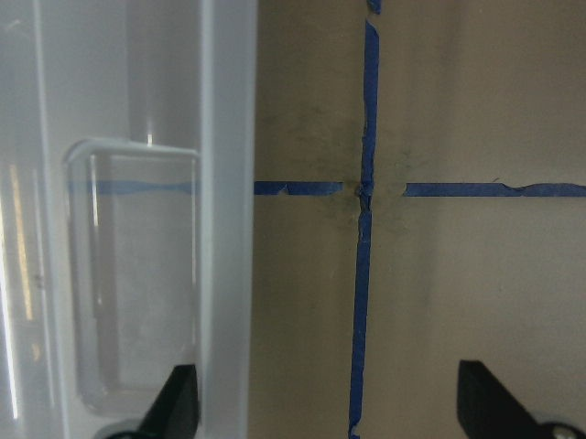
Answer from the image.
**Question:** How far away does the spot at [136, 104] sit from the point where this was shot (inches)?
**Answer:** The depth is 11.5 inches.

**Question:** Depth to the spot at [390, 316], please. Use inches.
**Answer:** Its depth is about 13.0 inches.

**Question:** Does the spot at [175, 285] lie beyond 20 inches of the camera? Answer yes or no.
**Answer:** No.

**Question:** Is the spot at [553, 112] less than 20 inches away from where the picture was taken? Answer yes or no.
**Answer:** Yes.

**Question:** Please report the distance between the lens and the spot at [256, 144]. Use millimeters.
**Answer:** The depth is 302 millimeters.

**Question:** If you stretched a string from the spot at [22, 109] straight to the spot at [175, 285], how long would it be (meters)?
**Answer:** Around 0.159 meters, point to point.

